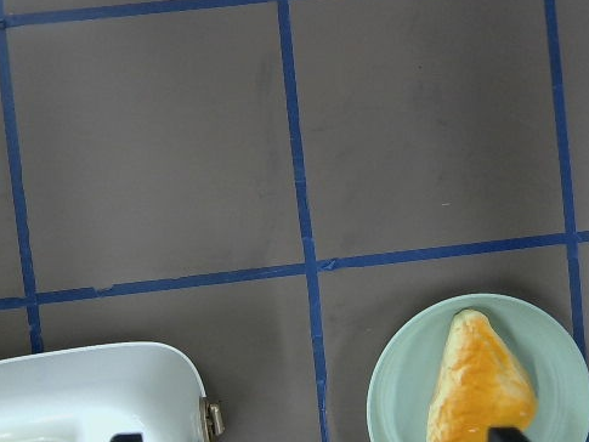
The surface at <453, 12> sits 20.1 in from the camera.
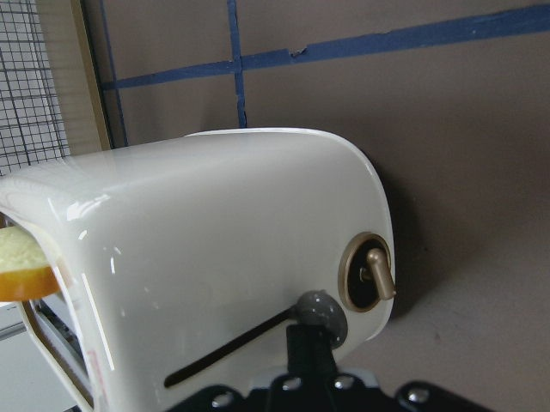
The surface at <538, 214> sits 6.8 in from the camera.
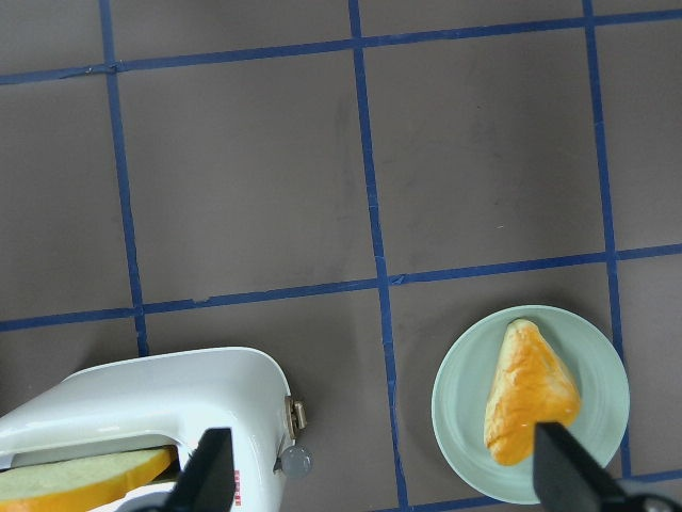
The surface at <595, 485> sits 4.4 in from the camera.
